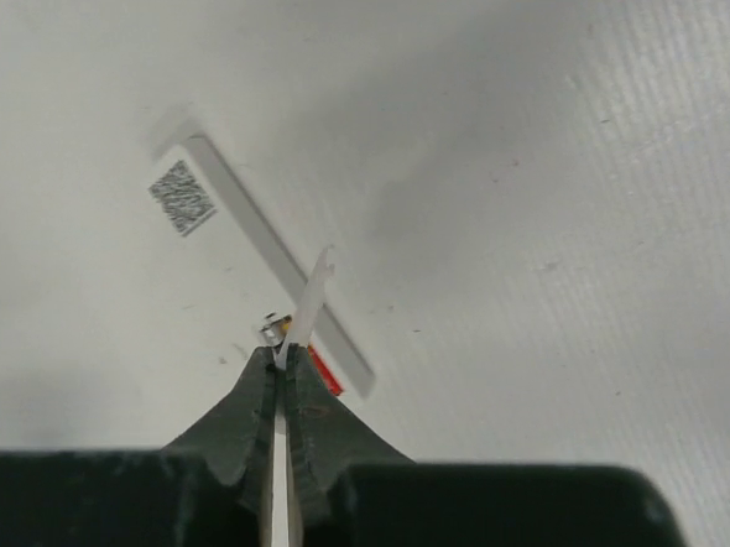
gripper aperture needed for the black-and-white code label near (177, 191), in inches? Something like 1.1 in.
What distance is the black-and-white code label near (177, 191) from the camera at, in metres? Estimated at 0.251 m.
